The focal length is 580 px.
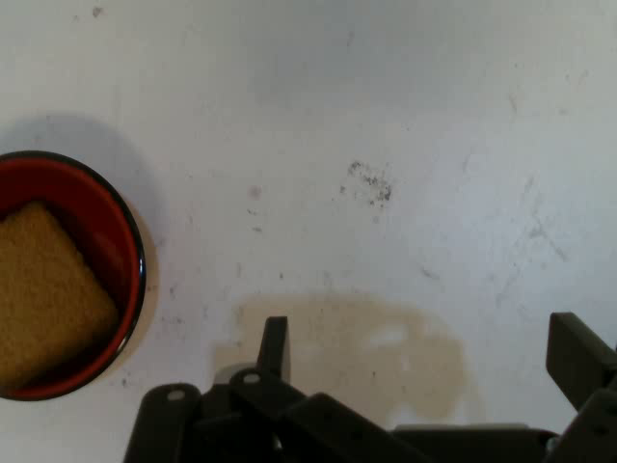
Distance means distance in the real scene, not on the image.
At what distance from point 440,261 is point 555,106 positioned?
0.12m

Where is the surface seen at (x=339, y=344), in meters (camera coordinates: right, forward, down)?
(0.020, 0.386, 0.076)

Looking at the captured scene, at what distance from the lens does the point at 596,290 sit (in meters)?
0.36

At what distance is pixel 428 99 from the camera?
0.39 m

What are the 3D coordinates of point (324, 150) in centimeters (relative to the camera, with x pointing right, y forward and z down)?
(1.0, 39.5, -5.4)

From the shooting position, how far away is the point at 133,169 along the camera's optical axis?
414 mm

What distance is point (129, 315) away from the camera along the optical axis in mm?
371

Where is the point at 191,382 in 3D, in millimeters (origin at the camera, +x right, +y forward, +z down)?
(-80, 399, 103)

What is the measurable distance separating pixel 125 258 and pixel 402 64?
227 mm

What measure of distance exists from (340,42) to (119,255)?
20.9cm

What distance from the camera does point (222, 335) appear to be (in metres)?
0.40

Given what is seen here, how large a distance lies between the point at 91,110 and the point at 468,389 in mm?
322

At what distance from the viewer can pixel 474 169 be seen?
1.244ft

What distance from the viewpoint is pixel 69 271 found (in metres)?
0.38

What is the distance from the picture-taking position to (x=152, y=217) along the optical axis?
0.41 meters

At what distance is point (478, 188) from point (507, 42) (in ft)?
0.32

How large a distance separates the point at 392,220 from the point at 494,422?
14.2 cm

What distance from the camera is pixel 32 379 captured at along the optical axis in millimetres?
375
